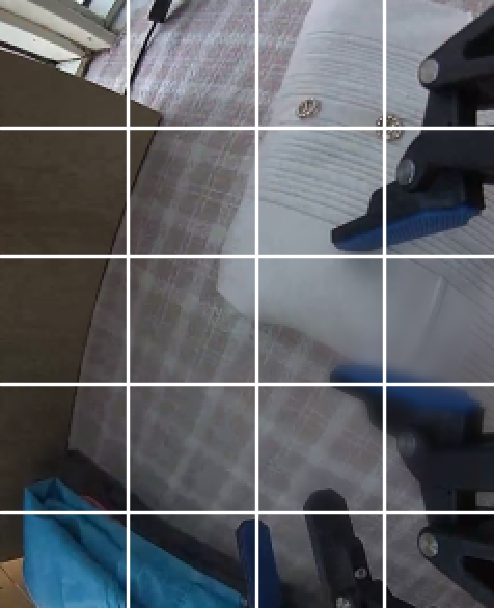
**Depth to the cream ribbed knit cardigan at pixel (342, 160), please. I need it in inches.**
About 6.0 inches

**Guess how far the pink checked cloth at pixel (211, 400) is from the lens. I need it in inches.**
About 9.0 inches

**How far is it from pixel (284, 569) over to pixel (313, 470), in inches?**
About 4.0 inches

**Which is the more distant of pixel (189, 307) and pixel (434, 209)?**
Pixel (189, 307)

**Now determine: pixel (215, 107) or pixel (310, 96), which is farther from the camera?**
Pixel (215, 107)

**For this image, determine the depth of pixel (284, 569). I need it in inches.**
About 8.5 inches

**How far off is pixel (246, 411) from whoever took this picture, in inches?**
About 8.6 inches

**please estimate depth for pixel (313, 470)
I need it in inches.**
About 8.0 inches

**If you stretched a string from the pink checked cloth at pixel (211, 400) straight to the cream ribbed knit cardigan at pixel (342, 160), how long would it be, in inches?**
About 6.6 inches

